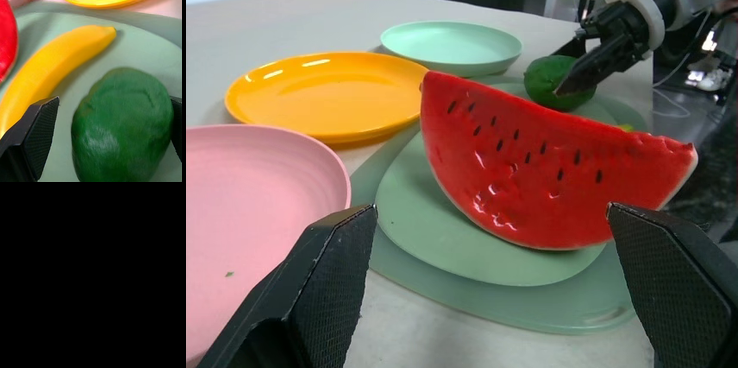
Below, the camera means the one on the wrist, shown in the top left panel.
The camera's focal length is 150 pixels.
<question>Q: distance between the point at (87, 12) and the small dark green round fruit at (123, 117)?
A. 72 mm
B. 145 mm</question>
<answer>B.</answer>
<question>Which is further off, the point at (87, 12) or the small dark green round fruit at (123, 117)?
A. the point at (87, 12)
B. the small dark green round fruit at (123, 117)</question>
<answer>A.</answer>
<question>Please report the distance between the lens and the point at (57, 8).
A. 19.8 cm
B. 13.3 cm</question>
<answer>A.</answer>
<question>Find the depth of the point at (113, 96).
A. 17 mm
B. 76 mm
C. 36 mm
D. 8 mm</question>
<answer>B.</answer>
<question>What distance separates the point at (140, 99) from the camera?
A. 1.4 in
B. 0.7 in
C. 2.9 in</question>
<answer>C.</answer>
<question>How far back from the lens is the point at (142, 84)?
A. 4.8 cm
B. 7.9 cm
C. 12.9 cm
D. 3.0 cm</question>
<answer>B.</answer>
